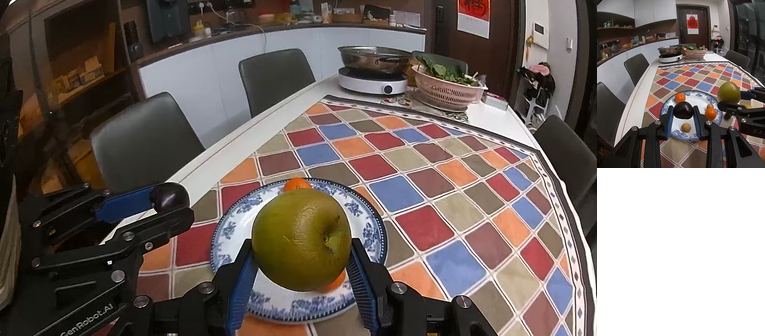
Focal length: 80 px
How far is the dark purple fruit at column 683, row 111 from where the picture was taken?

10.4 cm

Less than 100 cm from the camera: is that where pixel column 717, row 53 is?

no

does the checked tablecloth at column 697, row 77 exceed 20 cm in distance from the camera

yes

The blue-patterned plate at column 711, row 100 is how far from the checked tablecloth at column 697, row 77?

20.6 cm

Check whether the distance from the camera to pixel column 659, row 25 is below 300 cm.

yes

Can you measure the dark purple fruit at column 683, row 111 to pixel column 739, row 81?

48.0 cm

